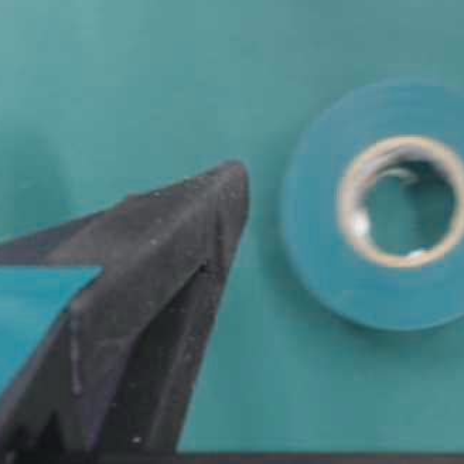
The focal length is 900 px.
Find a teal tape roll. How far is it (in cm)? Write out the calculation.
Location: (393, 122)
Edges: (405, 82), (405, 328)
Apparent span = 328 - 82 = 246 px
Physical span ~ 7.0 cm
Distance from the camera = focal length * physical span / apparent span = 900 * 7.0 / 246 = 25.6 cm
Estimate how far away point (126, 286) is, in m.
0.108
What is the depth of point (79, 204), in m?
0.286
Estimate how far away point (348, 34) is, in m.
0.287
